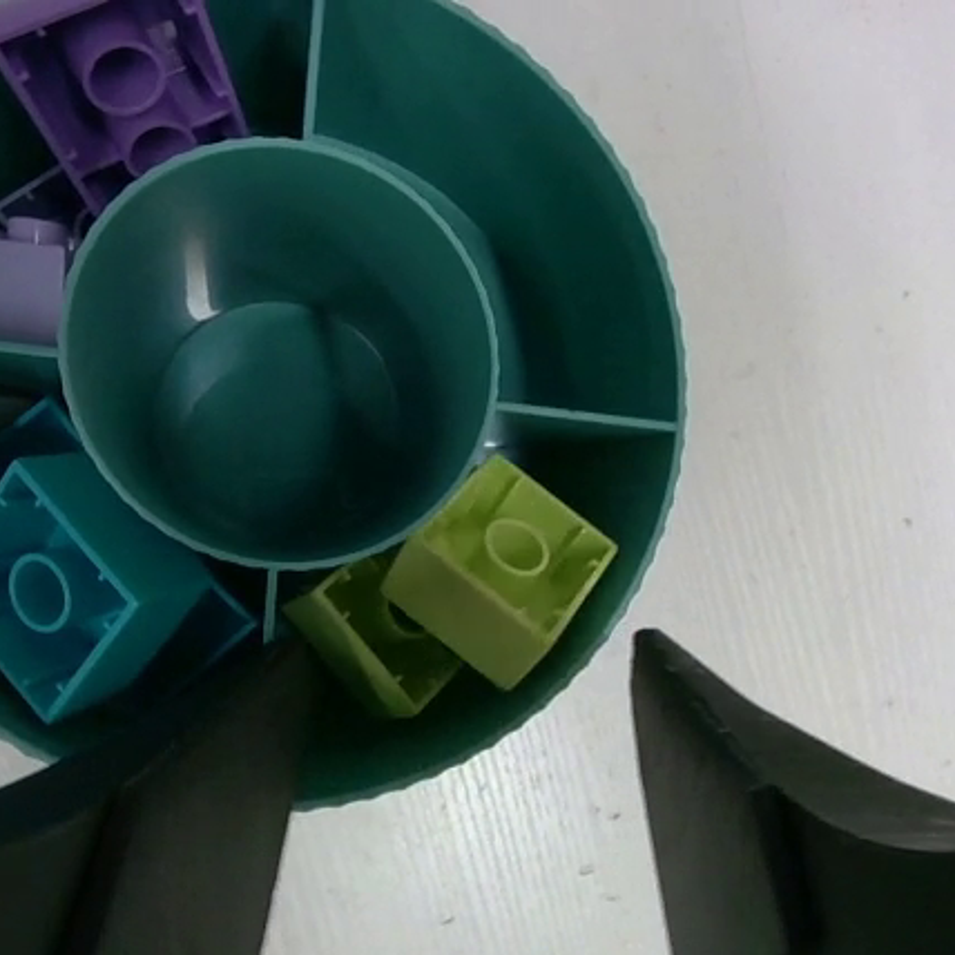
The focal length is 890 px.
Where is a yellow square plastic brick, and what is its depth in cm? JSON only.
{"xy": [507, 563], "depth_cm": 16.8}
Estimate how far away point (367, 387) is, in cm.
21.9
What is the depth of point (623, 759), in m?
0.271
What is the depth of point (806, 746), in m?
0.093
